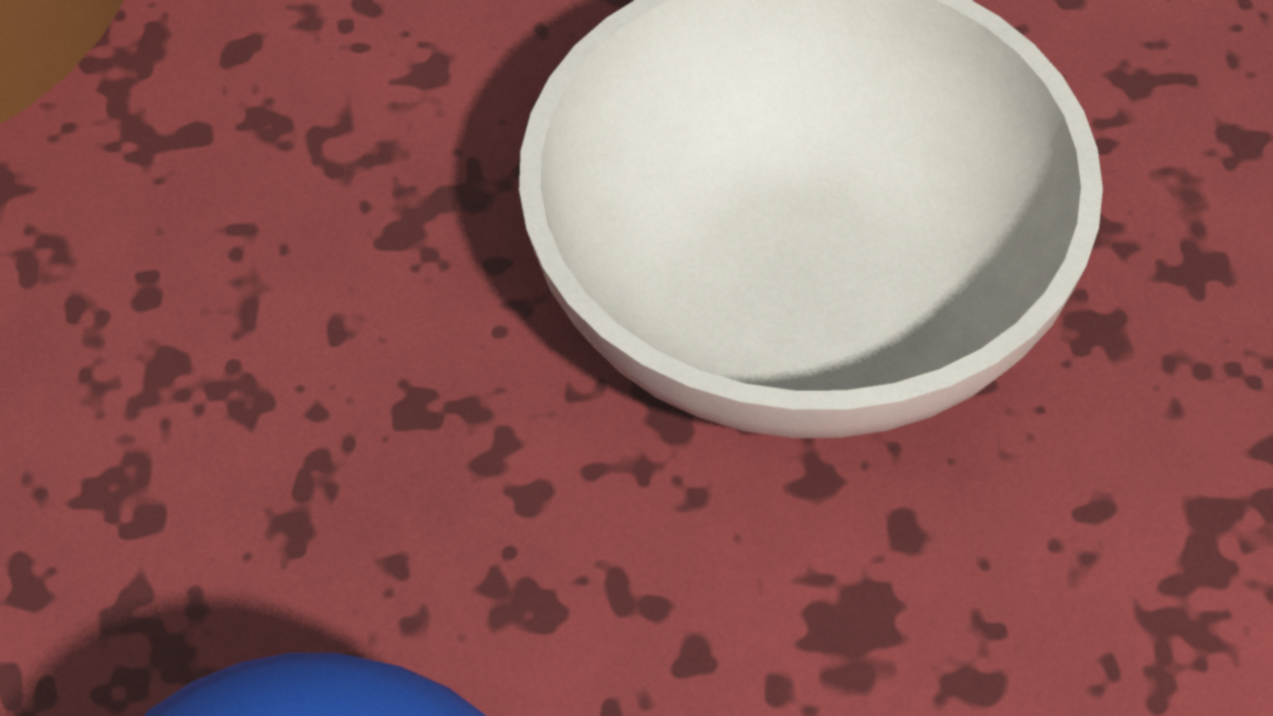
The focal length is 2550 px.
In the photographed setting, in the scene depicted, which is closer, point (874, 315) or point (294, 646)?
point (294, 646)

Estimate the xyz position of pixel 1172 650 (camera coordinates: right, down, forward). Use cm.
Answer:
(7.3, 4.0, 34.7)

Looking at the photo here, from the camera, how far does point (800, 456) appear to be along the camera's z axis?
366mm

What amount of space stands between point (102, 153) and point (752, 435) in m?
0.114

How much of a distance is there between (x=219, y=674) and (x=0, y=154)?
13.9 centimetres

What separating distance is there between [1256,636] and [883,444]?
5.9 cm

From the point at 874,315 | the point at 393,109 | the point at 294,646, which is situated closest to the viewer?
the point at 294,646

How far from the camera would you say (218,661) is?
348 millimetres

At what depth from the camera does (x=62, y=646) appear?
349mm

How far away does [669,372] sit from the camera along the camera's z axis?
0.340 meters

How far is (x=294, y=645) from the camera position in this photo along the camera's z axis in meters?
0.349

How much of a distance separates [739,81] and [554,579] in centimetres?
8.6

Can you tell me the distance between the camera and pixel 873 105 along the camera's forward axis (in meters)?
0.391

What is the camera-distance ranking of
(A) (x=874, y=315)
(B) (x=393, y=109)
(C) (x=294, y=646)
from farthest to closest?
(B) (x=393, y=109) → (A) (x=874, y=315) → (C) (x=294, y=646)

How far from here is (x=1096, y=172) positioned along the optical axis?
359mm

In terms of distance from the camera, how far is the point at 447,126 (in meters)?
0.403

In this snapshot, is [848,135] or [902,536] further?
[848,135]

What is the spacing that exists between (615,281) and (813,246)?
32 millimetres

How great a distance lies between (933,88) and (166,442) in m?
0.126

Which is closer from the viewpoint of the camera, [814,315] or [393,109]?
[814,315]

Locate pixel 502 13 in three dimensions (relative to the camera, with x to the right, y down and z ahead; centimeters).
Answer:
(-2.2, -5.6, 41.6)

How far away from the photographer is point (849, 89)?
1.283 feet

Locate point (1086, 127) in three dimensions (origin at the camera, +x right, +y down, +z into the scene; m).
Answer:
(0.064, -0.033, 0.364)
